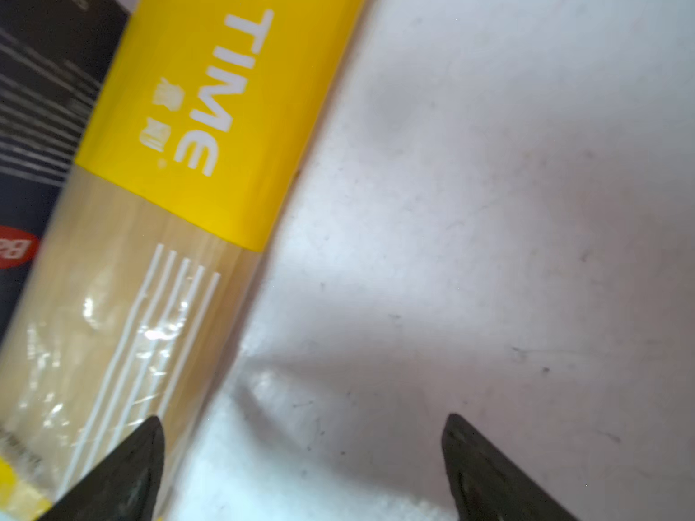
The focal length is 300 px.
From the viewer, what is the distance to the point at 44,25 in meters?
0.08

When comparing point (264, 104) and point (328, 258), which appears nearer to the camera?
point (264, 104)

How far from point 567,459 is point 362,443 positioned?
6.3 cm

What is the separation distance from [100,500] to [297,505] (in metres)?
0.07

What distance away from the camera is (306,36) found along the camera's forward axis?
0.312 feet

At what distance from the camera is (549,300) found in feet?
0.36

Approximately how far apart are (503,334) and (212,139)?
0.11 metres

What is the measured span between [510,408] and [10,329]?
0.18m

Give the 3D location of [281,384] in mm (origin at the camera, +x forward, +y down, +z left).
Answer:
(114, 45, 26)

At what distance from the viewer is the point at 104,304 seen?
0.306 ft

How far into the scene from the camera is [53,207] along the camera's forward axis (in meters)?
0.10

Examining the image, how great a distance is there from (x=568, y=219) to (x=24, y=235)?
0.19 m

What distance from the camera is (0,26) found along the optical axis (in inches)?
2.88

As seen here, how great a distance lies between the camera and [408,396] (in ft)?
0.36

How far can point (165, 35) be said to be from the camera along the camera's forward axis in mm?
94

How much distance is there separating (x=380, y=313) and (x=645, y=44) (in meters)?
0.11

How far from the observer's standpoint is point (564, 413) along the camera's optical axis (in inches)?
4.25

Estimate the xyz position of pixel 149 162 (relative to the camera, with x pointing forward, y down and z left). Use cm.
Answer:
(9.3, -3.1, 6.7)

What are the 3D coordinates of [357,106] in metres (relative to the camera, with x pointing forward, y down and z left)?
(0.115, -0.054, -0.003)

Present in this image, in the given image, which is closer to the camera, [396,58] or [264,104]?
[264,104]
